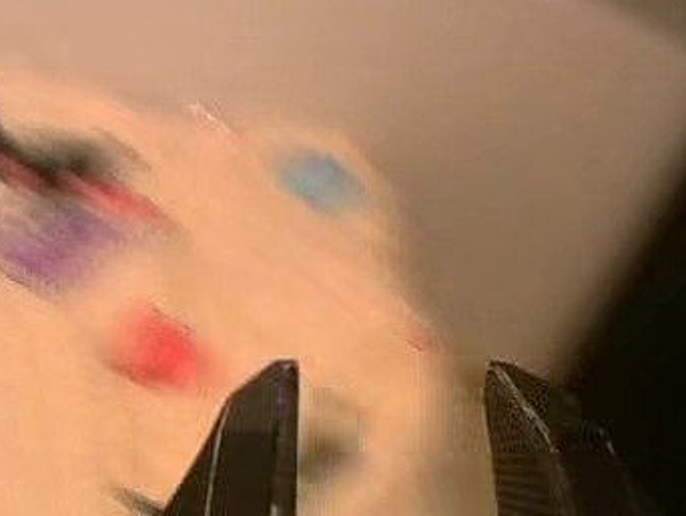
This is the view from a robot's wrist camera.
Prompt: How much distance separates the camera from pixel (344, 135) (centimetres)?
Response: It's about 96.8 centimetres away.

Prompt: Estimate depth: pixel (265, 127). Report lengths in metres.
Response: Roughly 0.932 metres from the viewpoint.

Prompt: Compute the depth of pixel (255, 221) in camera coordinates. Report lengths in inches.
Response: Depth: 31.8 inches.

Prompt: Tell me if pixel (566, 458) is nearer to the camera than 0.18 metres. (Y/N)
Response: Y

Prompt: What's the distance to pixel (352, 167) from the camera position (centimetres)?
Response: Roughly 92.1 centimetres from the viewpoint.

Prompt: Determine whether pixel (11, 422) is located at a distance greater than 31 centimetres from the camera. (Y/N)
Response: Y

